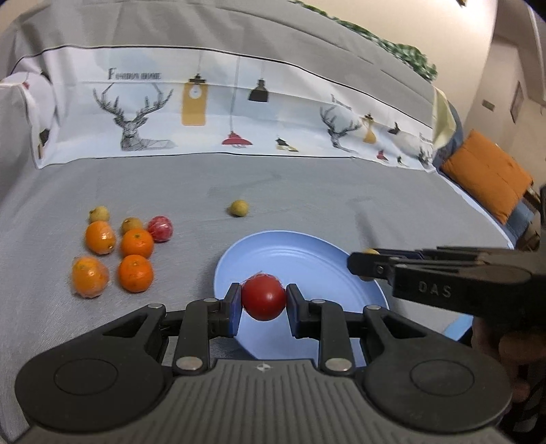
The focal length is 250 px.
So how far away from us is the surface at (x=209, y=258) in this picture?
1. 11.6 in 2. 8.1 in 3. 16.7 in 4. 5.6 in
1. 11.6 in
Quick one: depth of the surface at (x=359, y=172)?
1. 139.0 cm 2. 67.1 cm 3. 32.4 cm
2. 67.1 cm
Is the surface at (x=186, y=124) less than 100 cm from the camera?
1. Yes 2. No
1. Yes
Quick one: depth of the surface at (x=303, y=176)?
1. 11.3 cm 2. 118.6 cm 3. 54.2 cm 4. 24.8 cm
3. 54.2 cm
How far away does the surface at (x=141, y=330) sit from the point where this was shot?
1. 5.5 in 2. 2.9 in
2. 2.9 in
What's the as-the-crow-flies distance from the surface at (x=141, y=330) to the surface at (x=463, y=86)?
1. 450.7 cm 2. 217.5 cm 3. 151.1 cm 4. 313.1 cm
2. 217.5 cm
